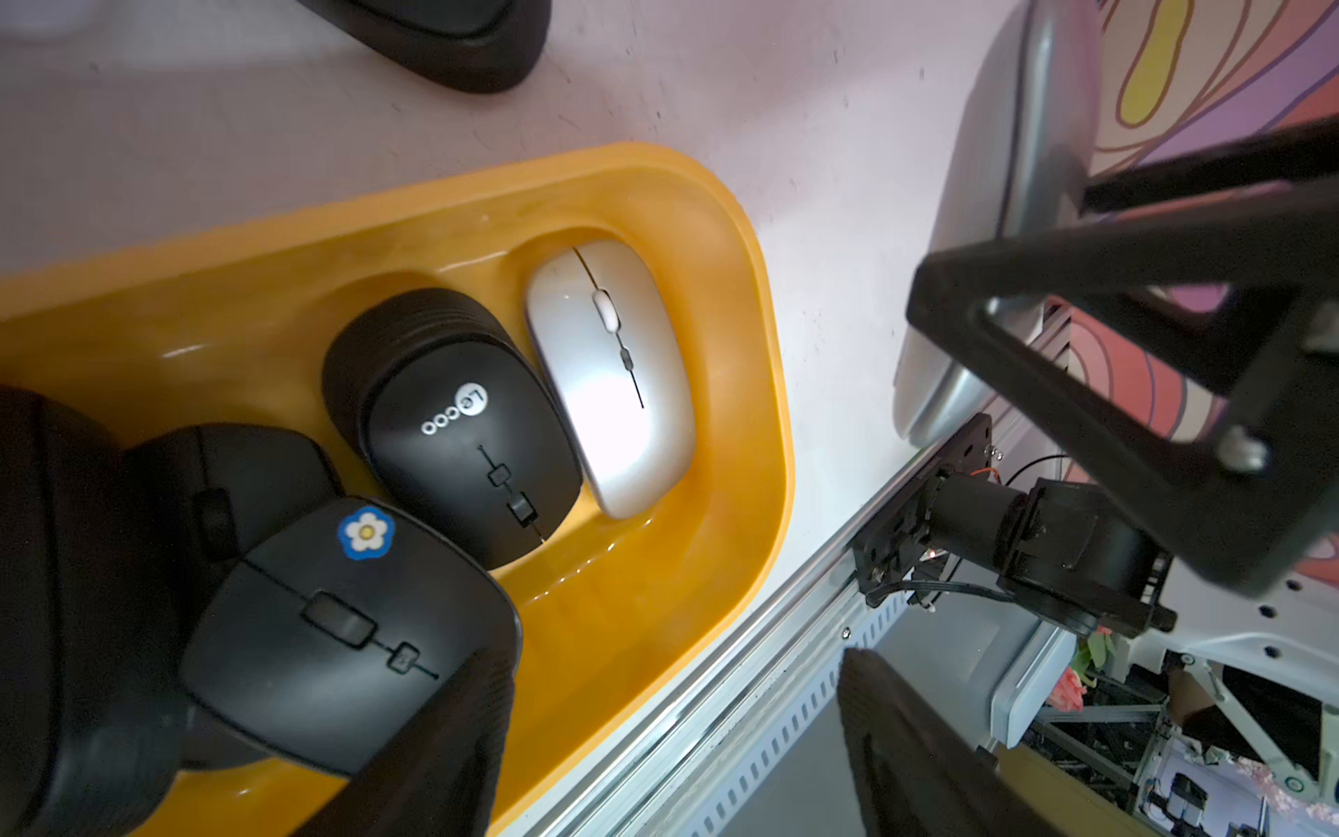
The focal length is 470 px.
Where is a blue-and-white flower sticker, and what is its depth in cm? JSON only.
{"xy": [369, 527], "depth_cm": 12.6}
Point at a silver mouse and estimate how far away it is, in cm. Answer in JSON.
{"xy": [602, 329], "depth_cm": 17.5}
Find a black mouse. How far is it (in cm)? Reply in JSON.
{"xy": [346, 617], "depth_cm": 11.9}
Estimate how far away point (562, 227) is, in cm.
17.7
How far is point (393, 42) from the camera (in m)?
0.130
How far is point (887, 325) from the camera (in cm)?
32.0
